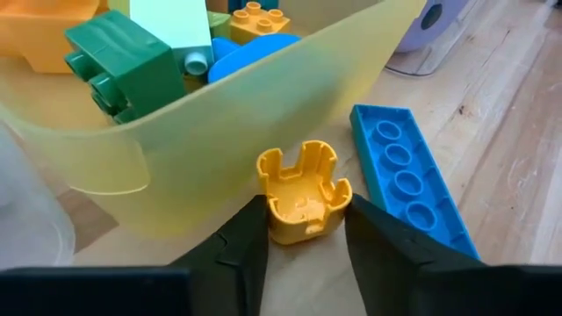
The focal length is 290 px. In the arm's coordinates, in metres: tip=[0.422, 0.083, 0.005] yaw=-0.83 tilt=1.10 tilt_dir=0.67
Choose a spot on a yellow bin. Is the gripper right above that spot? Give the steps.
Yellow bin: at (237, 132)
Spot straight below the gripper: (309, 210)
Error right in the image: about -0.029 m
Error up in the image: about 0.006 m
Image right, in the arm's axes = (cos(yaw), sin(yaw)) = (cos(-0.83), sin(-0.83)) = (0.675, -0.738)
Image up, in the arm's axes = (-sin(yaw), cos(yaw)) = (0.738, 0.675)
Move = error right * image right + error up * image up = -0.029 * (0.675, -0.738) + 0.006 * (0.738, 0.675) = (-0.015, 0.025) m
Goal = tip + move = (0.422, 0.083) + (-0.015, 0.025) = (0.407, 0.108) m
Distance to move = sqrt((-0.015)^2 + 0.025^2) = 0.029 m
Lined up (within 0.02 m)? 0.029 >= 0.02, so no
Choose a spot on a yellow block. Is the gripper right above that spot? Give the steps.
Yellow block: at (304, 190)
Spot straight below the gripper: (309, 210)
Error right in the image: about -0.002 m
Error up in the image: about 0.008 m
Image right, in the arm's axes = (cos(yaw), sin(yaw)) = (cos(-0.83), sin(-0.83)) = (0.675, -0.738)
Image up, in the arm's axes = (-sin(yaw), cos(yaw)) = (0.738, 0.675)
Move = error right * image right + error up * image up = -0.002 * (0.675, -0.738) + 0.008 * (0.738, 0.675) = (0.005, 0.007) m
Goal = tip + move = (0.422, 0.083) + (0.005, 0.007) = (0.427, 0.090) m
Distance to move = sqrt(0.005^2 + 0.007^2) = 0.009 m
Lined up (within 0.02 m)? 0.009 < 0.02, so yes
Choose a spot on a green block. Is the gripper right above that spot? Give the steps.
Green block: at (118, 53)
Spot straight below the gripper: (309, 210)
Error right in the image: about -0.067 m
Error up in the image: about 0.023 m
Image right, in the arm's axes = (cos(yaw), sin(yaw)) = (cos(-0.83), sin(-0.83)) = (0.675, -0.738)
Image up, in the arm's axes = (-sin(yaw), cos(yaw)) = (0.738, 0.675)
Move = error right * image right + error up * image up = -0.067 * (0.675, -0.738) + 0.023 * (0.738, 0.675) = (-0.028, 0.065) m
Goal = tip + move = (0.422, 0.083) + (-0.028, 0.065) = (0.394, 0.148) m
Distance to move = sqrt((-0.028)^2 + 0.065^2) = 0.071 m
Lined up (within 0.02 m)? 0.071 >= 0.02, so no
